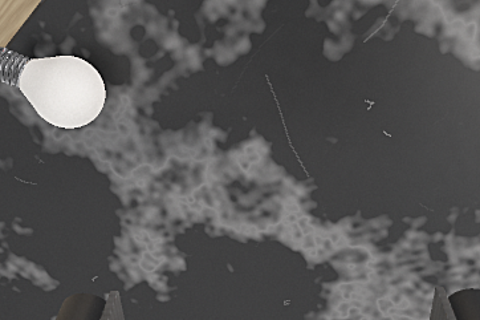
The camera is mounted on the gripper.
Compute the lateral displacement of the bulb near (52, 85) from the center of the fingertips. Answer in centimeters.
Looks like 8.7 cm to the left.
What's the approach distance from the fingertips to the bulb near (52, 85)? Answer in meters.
Approximately 0.104 m.
